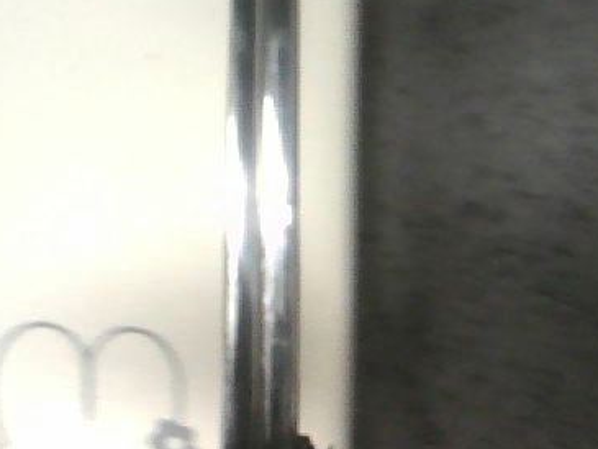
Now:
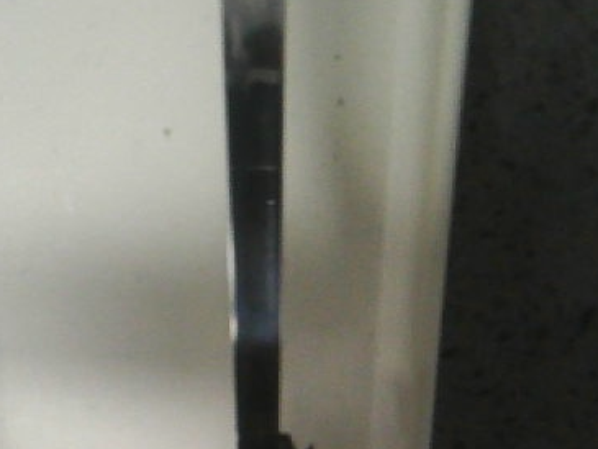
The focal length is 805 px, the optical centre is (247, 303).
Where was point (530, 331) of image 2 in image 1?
[428, 218]
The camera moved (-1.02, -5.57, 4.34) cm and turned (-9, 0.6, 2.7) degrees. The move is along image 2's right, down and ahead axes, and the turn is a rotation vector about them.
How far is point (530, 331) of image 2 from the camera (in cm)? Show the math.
Same point in image 1: (428, 218)
Lens distortion: small
With the camera's turn undone = (428, 218) rotated by (9, -0.6, -2.7) degrees = (417, 79)
Shift in y = 79 - 331 = -252 px
Pixels from centre = 79 - 303 = -224 px
Depth = (focal length * move down - pixels from centre * move ahead) / shift = (805 * (-5.57) - (-224) * 4.34) / (-252) = (-4483.85 - (-972.16)) / (-252) = -3511.69 / (-252) = 13.9 cm
